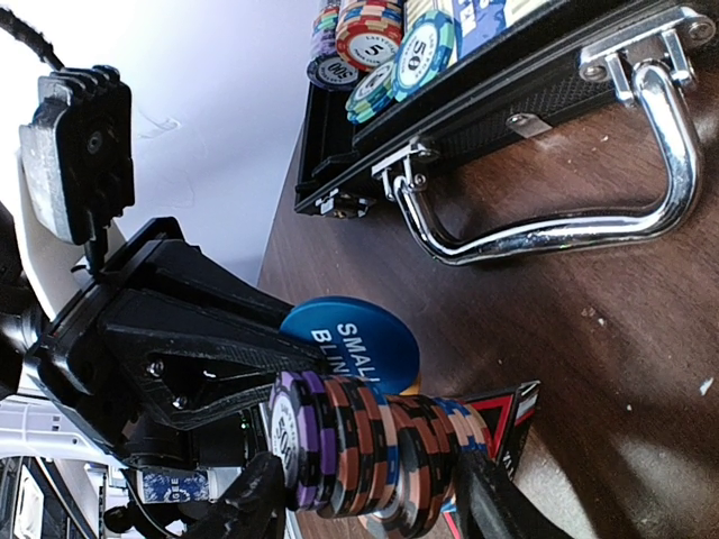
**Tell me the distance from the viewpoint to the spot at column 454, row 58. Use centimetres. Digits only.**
11.3

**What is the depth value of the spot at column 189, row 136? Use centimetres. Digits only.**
38.8

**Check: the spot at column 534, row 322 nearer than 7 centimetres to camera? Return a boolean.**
false

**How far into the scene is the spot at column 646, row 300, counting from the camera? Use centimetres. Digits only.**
7.7

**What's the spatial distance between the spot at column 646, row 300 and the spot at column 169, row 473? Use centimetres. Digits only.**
40.0

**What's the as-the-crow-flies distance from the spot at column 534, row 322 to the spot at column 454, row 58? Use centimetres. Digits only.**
9.0

